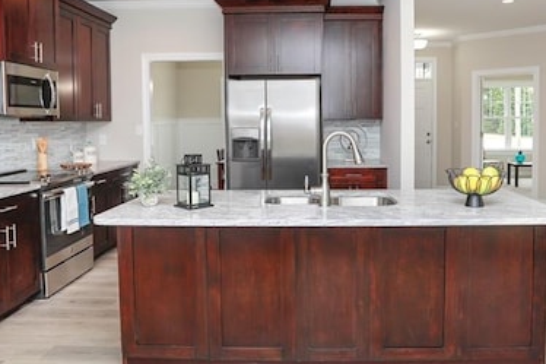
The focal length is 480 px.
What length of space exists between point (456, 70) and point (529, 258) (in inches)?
244

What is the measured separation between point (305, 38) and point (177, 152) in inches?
147

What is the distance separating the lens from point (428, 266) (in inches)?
93.7

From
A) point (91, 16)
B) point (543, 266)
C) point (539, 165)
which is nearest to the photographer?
point (543, 266)

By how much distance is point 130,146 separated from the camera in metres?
5.57

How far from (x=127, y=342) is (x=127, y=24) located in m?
3.98

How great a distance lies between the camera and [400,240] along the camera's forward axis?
2.37 metres

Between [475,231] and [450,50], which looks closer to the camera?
[475,231]

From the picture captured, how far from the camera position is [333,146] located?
5.38 meters

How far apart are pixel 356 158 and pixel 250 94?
237 cm

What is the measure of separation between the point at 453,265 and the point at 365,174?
7.66 ft

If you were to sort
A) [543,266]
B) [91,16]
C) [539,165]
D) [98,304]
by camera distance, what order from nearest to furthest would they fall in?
[543,266], [98,304], [91,16], [539,165]

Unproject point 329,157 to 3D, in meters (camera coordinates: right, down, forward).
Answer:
(0.64, -0.29, 5.30)

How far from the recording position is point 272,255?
2440 mm

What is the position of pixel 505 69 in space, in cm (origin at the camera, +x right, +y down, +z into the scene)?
(356, -172, 693)

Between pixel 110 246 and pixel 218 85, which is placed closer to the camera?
pixel 110 246

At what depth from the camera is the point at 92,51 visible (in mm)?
4958

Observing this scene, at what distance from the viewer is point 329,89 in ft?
16.4

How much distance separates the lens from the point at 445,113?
8.00 m

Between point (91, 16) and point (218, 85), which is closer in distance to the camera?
point (91, 16)

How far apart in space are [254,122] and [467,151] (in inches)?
172

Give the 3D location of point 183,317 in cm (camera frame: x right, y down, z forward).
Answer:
(-45, 68, 252)

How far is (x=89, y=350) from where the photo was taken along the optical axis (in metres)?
2.95
